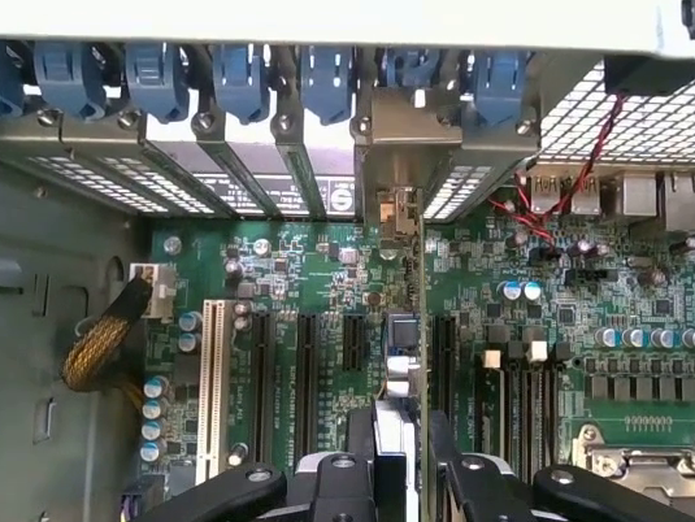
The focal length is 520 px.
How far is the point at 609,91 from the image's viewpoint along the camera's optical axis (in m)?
0.113

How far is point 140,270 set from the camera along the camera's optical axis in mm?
215

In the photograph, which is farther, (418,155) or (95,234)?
(95,234)

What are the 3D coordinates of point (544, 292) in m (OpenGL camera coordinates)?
(0.091, -0.015, -0.234)

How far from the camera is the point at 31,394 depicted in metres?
0.167

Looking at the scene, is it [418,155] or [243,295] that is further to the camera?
[243,295]

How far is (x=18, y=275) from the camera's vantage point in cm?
15.9

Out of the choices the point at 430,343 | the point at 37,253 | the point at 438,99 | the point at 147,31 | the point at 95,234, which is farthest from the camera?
the point at 430,343

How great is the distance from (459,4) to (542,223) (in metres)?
0.160

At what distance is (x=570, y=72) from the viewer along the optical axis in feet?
0.415

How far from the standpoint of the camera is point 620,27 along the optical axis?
0.089 metres

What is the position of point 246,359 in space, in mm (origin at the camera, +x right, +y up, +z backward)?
(-46, -44, -232)

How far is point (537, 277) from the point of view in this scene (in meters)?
0.235

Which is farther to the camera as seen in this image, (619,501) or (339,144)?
(339,144)

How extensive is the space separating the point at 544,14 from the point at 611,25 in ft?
0.039

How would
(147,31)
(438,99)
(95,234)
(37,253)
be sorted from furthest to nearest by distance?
1. (95,234)
2. (37,253)
3. (438,99)
4. (147,31)

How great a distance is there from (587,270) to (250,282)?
15.3 centimetres

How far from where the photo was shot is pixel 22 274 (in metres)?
0.162

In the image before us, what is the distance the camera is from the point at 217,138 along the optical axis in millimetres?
133

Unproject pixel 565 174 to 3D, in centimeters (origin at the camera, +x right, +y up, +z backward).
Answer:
(9.4, 3.7, -21.8)

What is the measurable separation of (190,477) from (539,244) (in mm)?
186

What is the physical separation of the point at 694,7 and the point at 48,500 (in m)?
0.226

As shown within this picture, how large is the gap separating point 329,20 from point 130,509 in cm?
19.8
